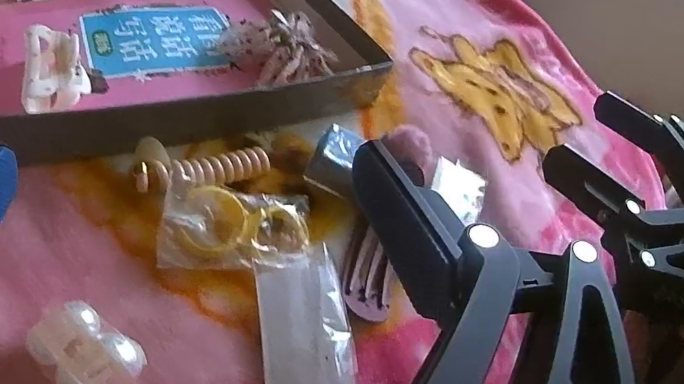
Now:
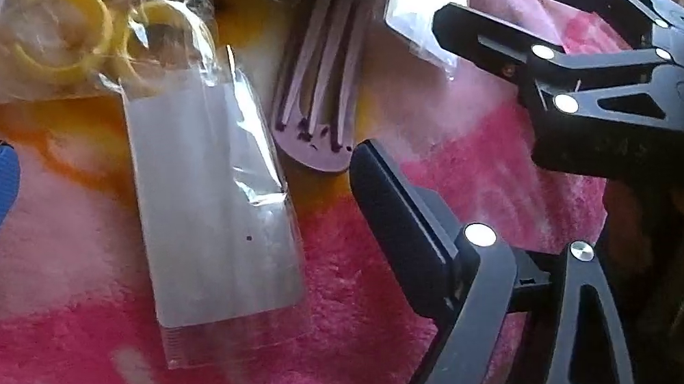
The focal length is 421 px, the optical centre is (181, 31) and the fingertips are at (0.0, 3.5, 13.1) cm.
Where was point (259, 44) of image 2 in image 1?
[336, 232]
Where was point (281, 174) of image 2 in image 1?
[347, 322]
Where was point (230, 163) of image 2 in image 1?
[320, 316]
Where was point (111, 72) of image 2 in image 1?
[247, 254]
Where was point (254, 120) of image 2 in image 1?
[335, 291]
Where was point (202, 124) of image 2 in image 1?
[304, 292]
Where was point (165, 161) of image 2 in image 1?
[280, 314]
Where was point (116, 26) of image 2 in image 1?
[251, 224]
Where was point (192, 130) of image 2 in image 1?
[298, 296]
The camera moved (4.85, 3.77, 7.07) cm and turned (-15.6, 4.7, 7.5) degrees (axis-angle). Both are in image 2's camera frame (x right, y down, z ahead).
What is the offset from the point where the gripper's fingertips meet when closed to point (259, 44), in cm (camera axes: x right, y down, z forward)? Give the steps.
Match in image 1: (336, 232)
Lens distortion: too large to triangulate
Estimated depth ≈ 16.2 cm
Right of the camera = (x - centre x) · depth / focal length = (259 - 181) · 16.2 / 421 = 3.0 cm
Down from the camera = (y - centre y) · depth / focal length = (44 - 31) · 16.2 / 421 = 0.5 cm
Offset = (right, down, depth) - fingertips = (3.0, 0.5, 16.2) - (0.0, 3.5, 13.1) = (3.0, -3.0, 3.1) cm
Between the fingers? no
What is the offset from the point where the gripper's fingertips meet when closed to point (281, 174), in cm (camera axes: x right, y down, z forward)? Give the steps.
Match in image 1: (347, 322)
Lens distortion: too large to triangulate
Estimated depth ≈ 11.2 cm
Right of the camera ≈ 2.8 cm
Down from the camera ≈ 4.1 cm
Offset = (right, down, depth) - fingertips = (2.8, 4.1, 11.2) - (0.0, 3.5, 13.1) = (2.8, 0.6, -1.9) cm
Between the fingers? maybe
